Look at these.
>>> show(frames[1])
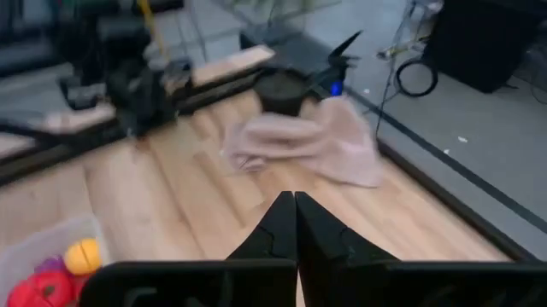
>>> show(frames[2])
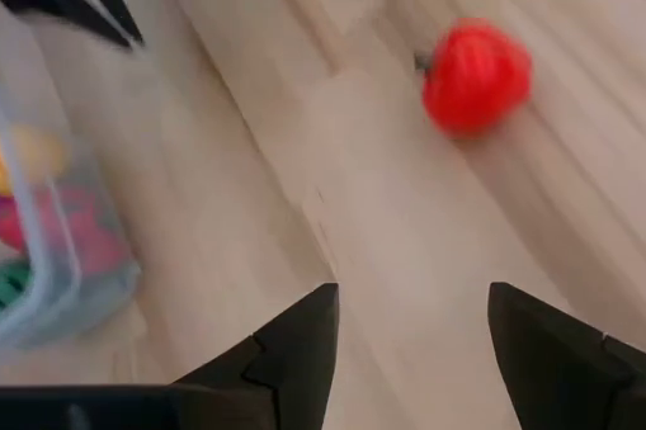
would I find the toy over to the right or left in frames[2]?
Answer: right
